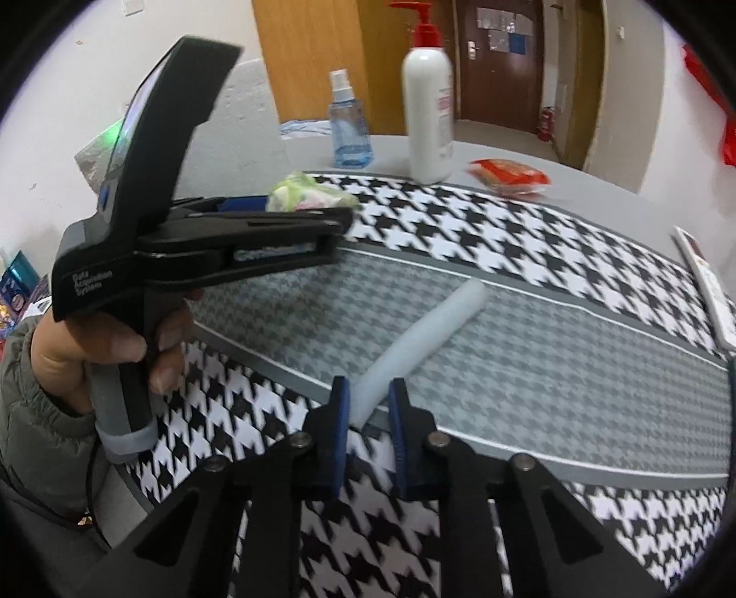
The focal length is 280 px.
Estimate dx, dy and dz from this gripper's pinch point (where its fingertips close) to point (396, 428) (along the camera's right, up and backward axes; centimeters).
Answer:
(0.9, -0.6, 3.2)

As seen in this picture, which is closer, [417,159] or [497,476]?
[497,476]

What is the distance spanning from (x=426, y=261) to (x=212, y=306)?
0.549 feet

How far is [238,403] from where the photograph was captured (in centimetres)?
14.6

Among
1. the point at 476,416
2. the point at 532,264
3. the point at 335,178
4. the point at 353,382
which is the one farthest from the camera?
the point at 335,178

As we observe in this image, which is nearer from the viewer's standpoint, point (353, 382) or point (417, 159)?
point (353, 382)

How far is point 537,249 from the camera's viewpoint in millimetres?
195

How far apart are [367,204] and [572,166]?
2.730 metres

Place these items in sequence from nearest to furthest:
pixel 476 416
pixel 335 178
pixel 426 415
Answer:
pixel 426 415 < pixel 476 416 < pixel 335 178

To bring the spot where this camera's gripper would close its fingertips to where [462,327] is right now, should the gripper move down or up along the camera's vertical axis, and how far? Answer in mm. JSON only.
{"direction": "up", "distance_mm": 28}

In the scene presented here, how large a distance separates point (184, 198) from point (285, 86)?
1.491 metres

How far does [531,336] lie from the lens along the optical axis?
14.9cm

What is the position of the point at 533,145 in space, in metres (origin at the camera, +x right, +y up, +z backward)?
(1.794, 1.821, -2.264)

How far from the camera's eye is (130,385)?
0.328ft

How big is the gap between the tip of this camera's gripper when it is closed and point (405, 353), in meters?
0.029

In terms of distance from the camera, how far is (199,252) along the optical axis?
0.253 feet

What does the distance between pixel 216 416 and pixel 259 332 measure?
0.204ft

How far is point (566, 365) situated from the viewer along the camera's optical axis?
0.133 m

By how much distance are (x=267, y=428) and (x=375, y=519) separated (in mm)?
73

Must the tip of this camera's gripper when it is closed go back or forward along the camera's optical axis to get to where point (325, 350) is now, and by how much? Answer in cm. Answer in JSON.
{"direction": "forward", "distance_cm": 3.3}

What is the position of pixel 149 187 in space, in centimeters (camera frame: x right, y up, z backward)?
(-7.7, 4.4, -7.0)

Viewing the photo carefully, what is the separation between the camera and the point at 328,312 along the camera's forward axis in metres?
0.179

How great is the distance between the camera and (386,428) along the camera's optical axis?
13.0cm

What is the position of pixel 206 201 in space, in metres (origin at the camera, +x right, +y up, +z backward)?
(-0.117, 0.081, -0.168)

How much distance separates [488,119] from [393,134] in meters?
2.342

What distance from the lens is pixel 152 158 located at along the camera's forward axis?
0.211 feet

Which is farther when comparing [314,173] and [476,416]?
[314,173]
